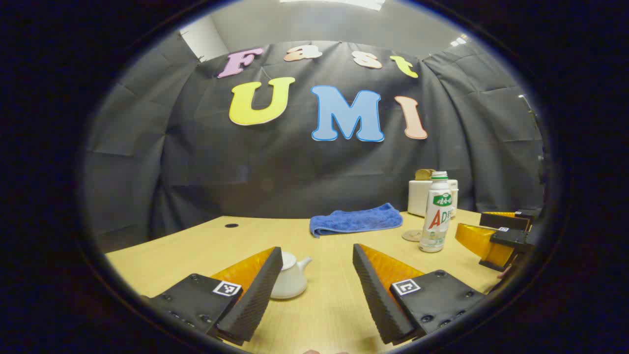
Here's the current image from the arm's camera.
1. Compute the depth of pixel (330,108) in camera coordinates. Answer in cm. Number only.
56.1
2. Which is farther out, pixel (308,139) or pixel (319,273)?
pixel (308,139)
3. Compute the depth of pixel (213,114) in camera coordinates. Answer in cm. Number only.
53.6
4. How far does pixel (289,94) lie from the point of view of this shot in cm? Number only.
54.9
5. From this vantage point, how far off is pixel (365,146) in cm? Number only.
58.2
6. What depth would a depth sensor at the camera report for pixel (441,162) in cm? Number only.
60.0
